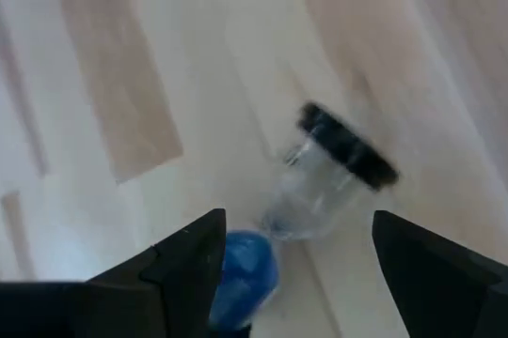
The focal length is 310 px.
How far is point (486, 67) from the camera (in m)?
0.126
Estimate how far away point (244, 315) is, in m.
0.121
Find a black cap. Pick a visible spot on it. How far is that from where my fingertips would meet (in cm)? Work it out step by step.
Where the fingertips would meet: pixel (301, 221), depth ≈ 10.9 cm
Black cap: pixel (351, 151), depth ≈ 9.9 cm
Forward = object depth − fingertip depth = 9.9 − 10.9 = -1.0 cm
Right of the fingertips ≈ 1.5 cm
Down from the fingertips ≈ -2.4 cm
Distance = √(forward² + right² + down²) = √((-1.0)² + 1.5² + (-2.4)²) = 3.0 cm
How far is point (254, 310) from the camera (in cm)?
12.4
